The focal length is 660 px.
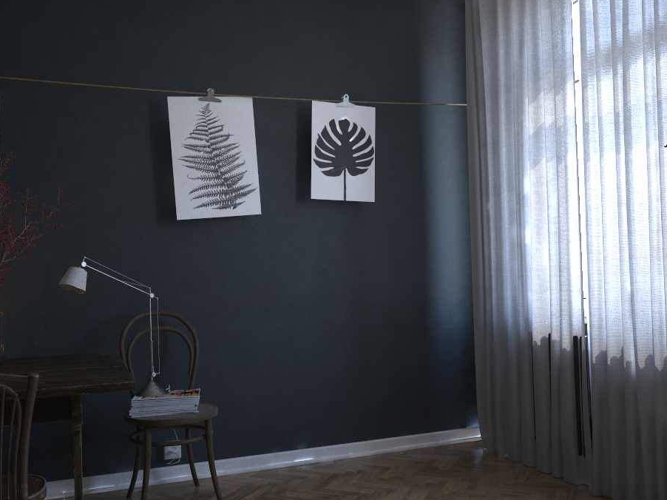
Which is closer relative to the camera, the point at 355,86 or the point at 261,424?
the point at 261,424

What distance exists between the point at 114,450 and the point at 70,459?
213mm

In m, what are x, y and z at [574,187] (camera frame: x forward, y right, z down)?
(3.29, 1.20, -0.31)

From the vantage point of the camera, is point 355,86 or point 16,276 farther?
point 355,86

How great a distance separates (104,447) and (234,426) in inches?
27.2

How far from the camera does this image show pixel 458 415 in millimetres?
4177

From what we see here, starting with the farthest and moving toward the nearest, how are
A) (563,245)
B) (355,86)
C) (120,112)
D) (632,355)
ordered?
1. (355,86)
2. (120,112)
3. (563,245)
4. (632,355)

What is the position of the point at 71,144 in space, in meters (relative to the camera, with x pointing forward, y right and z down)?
(3.42, -1.36, -0.54)

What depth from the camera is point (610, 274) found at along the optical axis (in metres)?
2.98

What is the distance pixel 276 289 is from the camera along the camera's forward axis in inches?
149

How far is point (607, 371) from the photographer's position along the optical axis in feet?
9.79

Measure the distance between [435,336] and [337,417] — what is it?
813mm

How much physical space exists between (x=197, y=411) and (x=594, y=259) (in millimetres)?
1996

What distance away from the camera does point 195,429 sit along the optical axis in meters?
3.57

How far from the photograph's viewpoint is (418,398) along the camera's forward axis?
13.4 feet

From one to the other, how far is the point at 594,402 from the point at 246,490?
176cm

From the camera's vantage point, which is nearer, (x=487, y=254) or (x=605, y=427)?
(x=605, y=427)

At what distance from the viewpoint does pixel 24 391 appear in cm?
215

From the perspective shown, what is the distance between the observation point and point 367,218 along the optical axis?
4013 mm

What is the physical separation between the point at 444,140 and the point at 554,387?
1718 mm

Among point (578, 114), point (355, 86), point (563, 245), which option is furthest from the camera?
point (355, 86)

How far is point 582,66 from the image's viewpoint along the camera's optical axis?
10.2 ft

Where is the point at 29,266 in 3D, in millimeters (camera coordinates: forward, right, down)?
(3310, -1531, 84)
